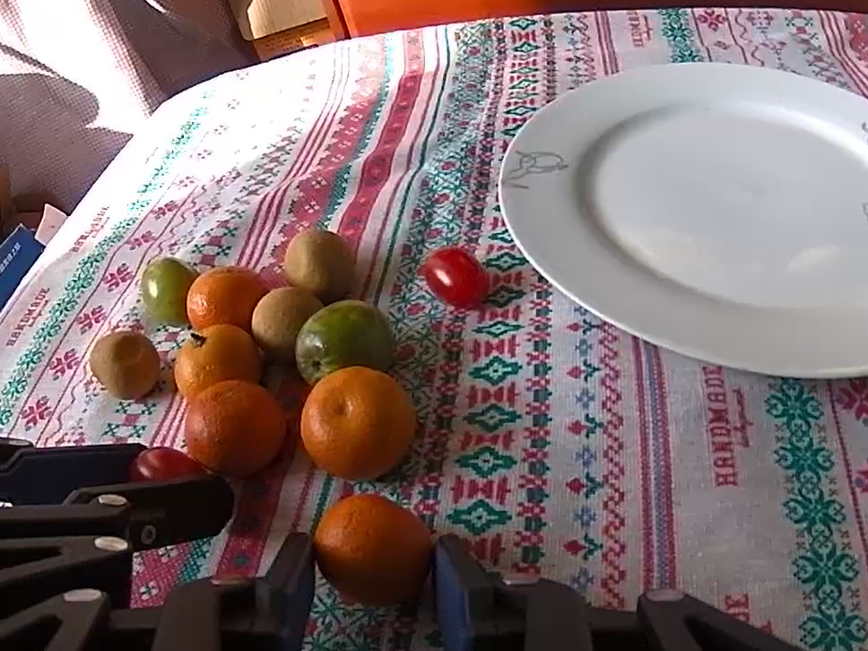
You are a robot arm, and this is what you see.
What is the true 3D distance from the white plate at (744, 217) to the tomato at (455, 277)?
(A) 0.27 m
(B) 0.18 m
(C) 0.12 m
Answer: C
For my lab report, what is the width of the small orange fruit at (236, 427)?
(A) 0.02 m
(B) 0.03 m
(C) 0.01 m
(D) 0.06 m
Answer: B
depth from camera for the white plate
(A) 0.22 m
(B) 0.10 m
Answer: A
